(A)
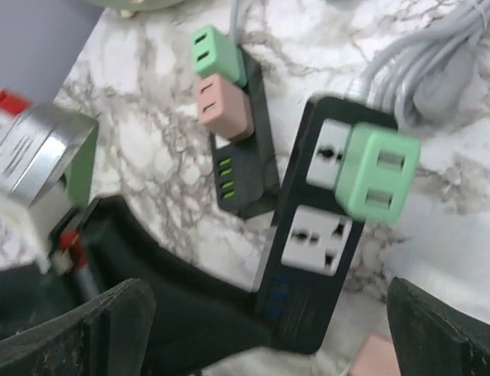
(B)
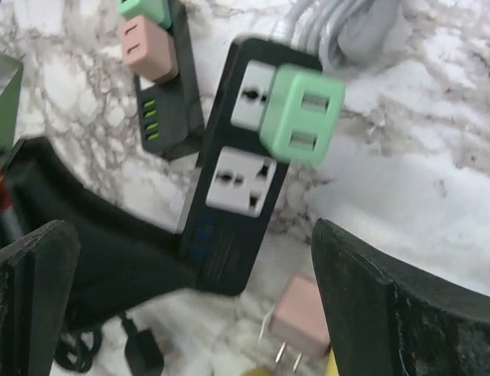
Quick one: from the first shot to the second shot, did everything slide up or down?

Up

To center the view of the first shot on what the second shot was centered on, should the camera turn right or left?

Right

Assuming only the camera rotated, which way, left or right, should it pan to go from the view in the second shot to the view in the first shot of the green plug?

Left

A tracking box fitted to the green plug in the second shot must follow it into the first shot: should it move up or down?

Down

